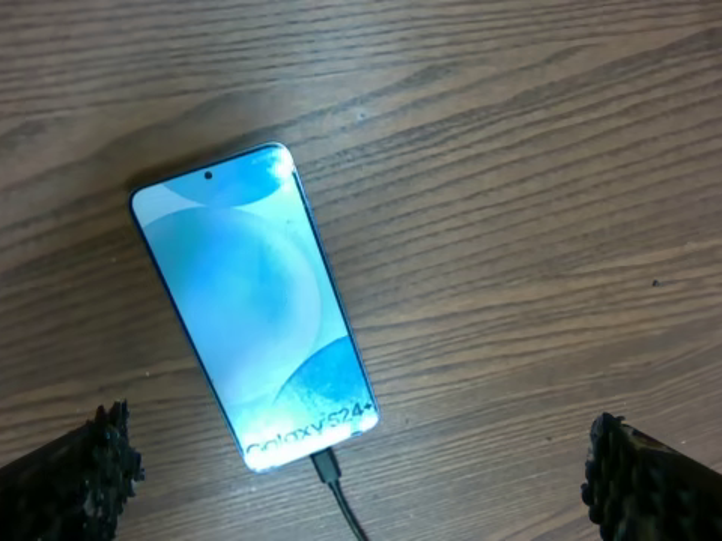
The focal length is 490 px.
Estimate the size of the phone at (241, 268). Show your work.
Real size ≈ 15.7 cm
Edges: (205, 167), (308, 454)
Apparent size = √((308 - 205)² + (454 - 167)²) = 305 px
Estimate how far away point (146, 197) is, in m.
0.216
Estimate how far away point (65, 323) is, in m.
0.229
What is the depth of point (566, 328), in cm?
29.0
